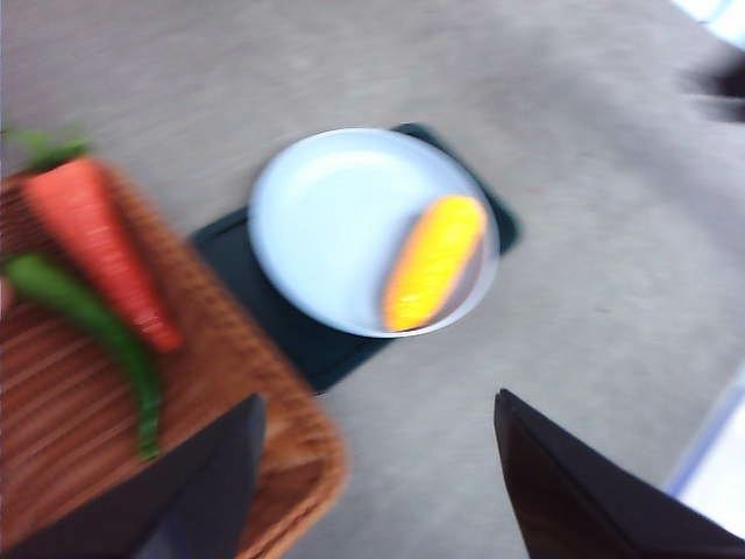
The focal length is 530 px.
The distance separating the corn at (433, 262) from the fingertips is thirty centimetres.
